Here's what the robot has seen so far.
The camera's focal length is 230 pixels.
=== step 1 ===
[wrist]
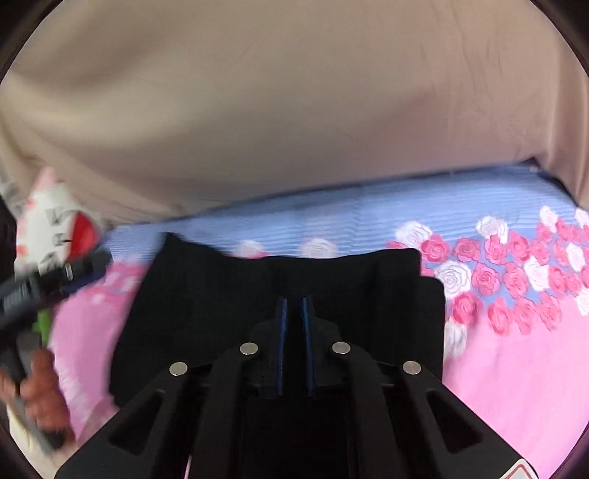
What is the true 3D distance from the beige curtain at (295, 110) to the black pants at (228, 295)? 6.8 inches
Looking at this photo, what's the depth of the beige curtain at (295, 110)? 6.4 inches
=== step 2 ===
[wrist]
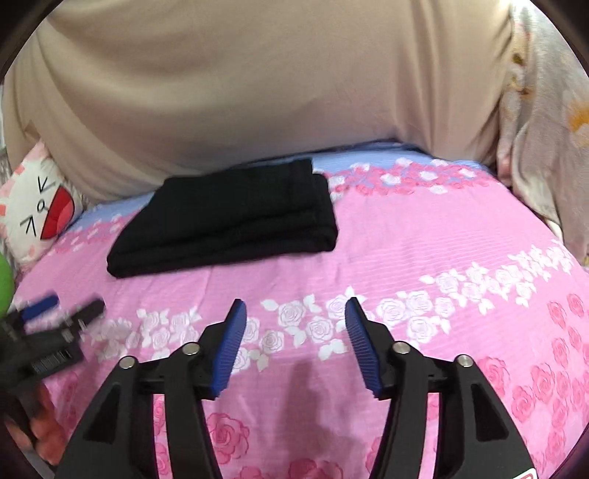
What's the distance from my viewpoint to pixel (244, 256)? 10.5 inches
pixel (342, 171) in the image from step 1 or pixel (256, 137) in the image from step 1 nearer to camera pixel (256, 137) in the image from step 1
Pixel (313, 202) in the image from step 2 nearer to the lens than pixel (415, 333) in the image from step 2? no
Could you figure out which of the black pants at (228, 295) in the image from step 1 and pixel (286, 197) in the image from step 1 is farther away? pixel (286, 197) in the image from step 1
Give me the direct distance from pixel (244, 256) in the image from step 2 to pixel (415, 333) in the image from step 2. 7.9 inches
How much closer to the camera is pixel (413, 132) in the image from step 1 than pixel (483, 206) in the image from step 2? 4.7 inches
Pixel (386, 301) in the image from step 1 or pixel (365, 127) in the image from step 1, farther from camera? pixel (365, 127) in the image from step 1
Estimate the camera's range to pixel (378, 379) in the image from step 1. 2.5 inches
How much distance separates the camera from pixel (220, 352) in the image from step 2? 3.3 inches
